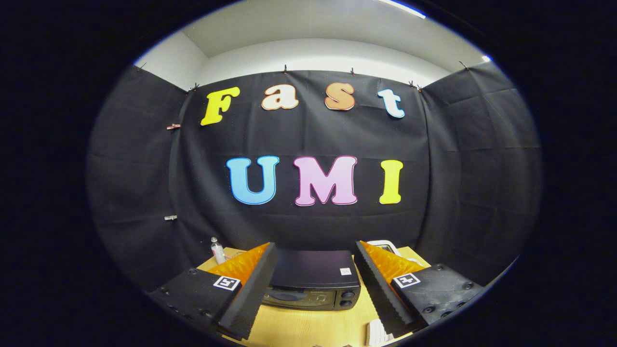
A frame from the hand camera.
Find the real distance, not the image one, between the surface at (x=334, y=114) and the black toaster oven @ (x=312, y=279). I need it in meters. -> The distance is about 0.965 meters.
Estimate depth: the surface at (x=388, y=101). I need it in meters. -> Maybe 0.921 meters.
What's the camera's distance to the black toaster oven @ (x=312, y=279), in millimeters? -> About 341 millimeters from the camera.
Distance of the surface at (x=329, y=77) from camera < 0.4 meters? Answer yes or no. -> No
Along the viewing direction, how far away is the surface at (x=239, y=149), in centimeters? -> 85.1 centimeters or so.
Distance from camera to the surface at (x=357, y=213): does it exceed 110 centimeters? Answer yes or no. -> No
